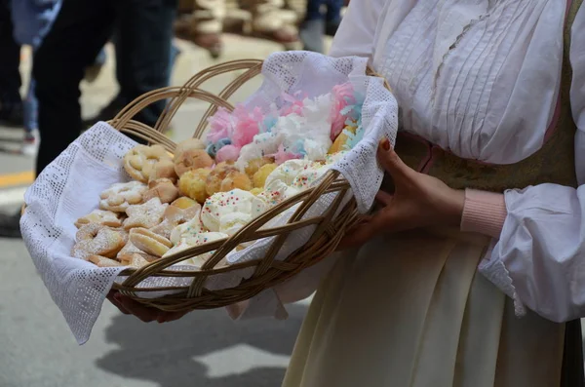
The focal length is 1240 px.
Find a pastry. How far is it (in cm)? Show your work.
Location: (230, 207)
Edge pixels: (201, 214), (263, 201)
Apparent size = sqrt((263 - 201)^2 + (214 - 201)^2) = 63 px
Actual size ≈ 8.1 cm
Depth = focal length * actual size / apparent size = 1240 * 8.1 / 63 = 159.4 cm
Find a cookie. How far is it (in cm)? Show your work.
Location: (97, 242)
Edge pixels: (73, 246), (123, 239)
Apparent size = sqrt((123 - 73)^2 + (246 - 239)^2) = 50 px
Actual size ≈ 6.4 cm
Depth = focal length * actual size / apparent size = 1240 * 6.4 / 50 = 158.7 cm
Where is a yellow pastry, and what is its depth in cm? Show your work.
Location: (191, 161)
Edge pixels: (175, 165), (211, 157)
Apparent size = sqrt((211 - 175)^2 + (165 - 157)^2) = 37 px
Actual size ≈ 5.1 cm
Depth = focal length * actual size / apparent size = 1240 * 5.1 / 37 = 170.9 cm
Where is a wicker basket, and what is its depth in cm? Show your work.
Location: (249, 232)
Edge pixels: (182, 86), (262, 289)
Apparent size = sqrt((262 - 182)^2 + (289 - 86)^2) = 218 px
Actual size ≈ 26.1 cm
Depth = focal length * actual size / apparent size = 1240 * 26.1 / 218 = 148.5 cm
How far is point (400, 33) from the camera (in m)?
1.624
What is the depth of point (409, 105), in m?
1.592
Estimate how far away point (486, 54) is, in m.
1.530
